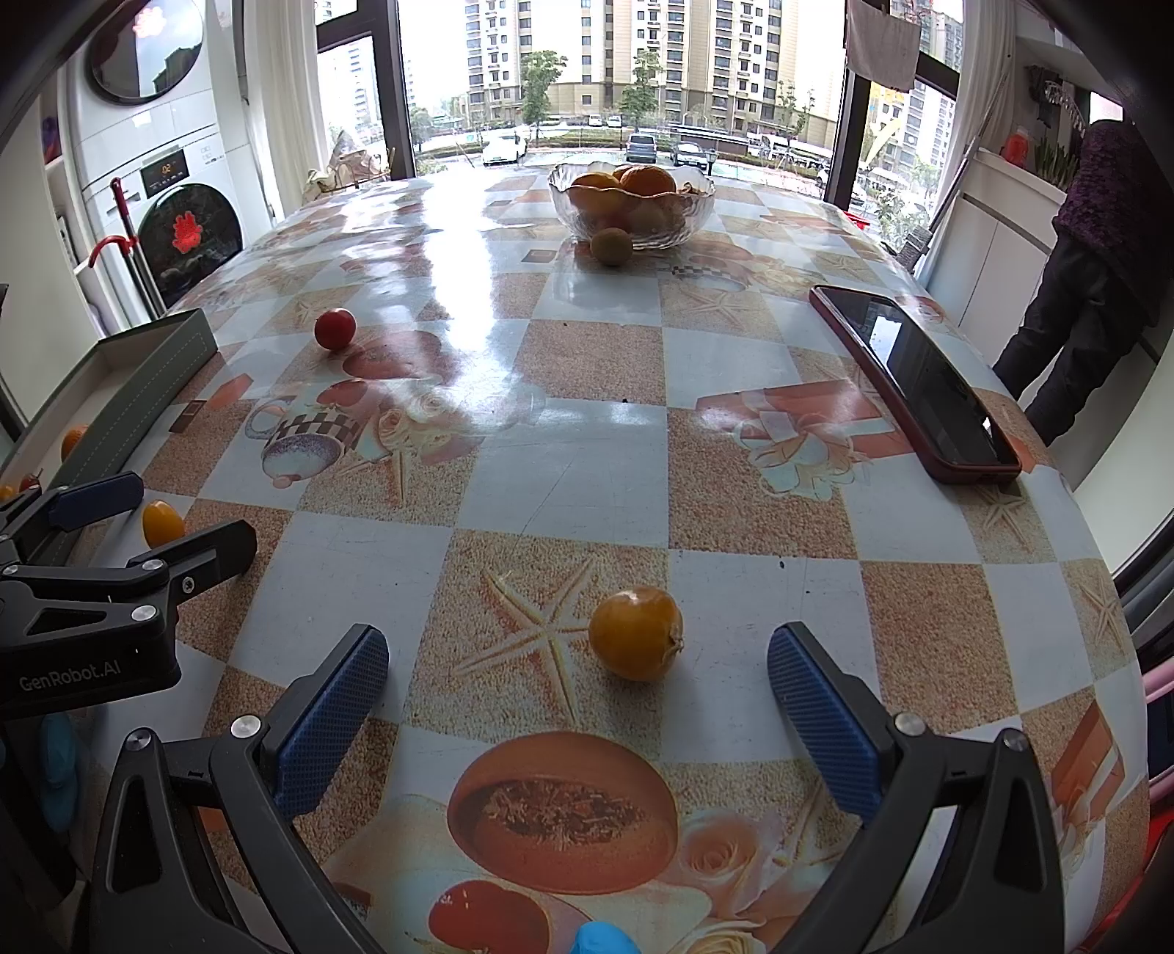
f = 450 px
Compare the phone seen at 960,445 with the orange seen at 633,630: which one is closer to the camera? The orange
Is the orange seen at 633,630 more than 2 inches wide, edge to edge? No
Q: distance between the orange seen at 633,630 and the phone seen at 960,445? Around 7.0 inches
